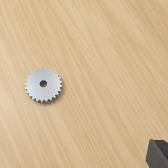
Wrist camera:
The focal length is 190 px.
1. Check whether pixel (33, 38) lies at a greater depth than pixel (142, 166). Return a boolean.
true
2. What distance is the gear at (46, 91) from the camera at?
approximately 18.6 cm
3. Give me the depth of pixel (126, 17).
approximately 24.0 cm
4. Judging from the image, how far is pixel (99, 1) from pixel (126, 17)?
approximately 4.0 cm
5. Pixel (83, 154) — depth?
approximately 17.9 cm
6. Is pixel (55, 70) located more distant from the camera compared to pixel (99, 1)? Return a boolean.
false
